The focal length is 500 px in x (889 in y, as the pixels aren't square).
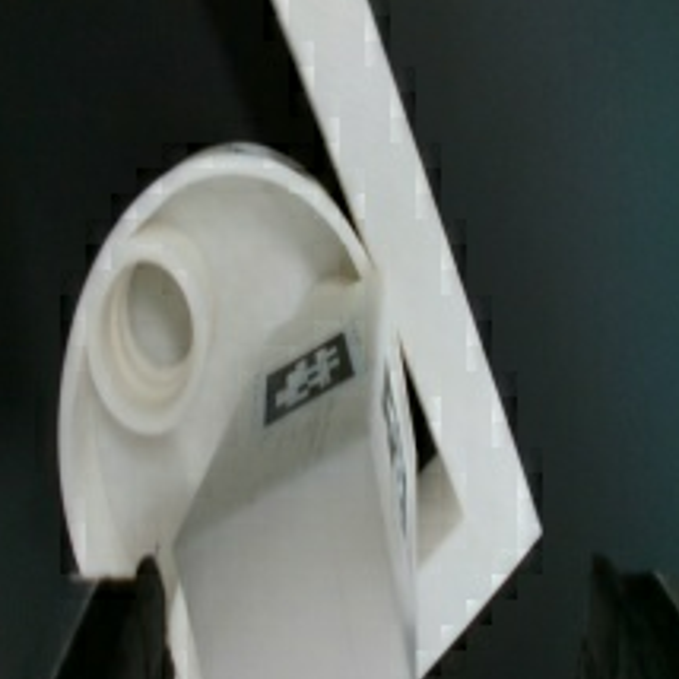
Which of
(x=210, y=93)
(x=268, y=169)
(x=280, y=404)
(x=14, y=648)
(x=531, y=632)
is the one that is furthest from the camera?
(x=531, y=632)

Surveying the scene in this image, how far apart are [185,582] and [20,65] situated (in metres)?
0.12

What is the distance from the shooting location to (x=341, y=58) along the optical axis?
0.14 meters

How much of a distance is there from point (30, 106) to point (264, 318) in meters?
0.08

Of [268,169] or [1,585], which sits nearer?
[268,169]

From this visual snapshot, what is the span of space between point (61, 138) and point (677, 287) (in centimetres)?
21.9

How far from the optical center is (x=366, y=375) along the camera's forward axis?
0.10 meters

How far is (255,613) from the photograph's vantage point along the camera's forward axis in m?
0.09

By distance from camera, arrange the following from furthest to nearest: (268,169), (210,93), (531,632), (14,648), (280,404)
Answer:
(531,632), (14,648), (210,93), (268,169), (280,404)

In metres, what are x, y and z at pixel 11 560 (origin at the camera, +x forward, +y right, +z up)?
(0.177, -0.115, -0.044)

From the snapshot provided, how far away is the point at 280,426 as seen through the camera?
0.10m

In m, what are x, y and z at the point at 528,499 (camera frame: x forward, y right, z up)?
(0.163, 0.061, -0.029)

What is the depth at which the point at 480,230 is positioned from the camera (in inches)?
7.00

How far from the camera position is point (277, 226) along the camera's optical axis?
159mm

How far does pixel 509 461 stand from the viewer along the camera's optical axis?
0.16m

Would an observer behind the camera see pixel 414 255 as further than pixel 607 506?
No

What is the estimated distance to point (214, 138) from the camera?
16.4 centimetres

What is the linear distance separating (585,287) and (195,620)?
157 mm

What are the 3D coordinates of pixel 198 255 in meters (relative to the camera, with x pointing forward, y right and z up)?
(0.155, -0.043, 0.015)

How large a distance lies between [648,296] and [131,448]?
189mm

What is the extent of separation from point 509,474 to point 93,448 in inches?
5.19

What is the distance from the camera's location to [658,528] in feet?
0.67
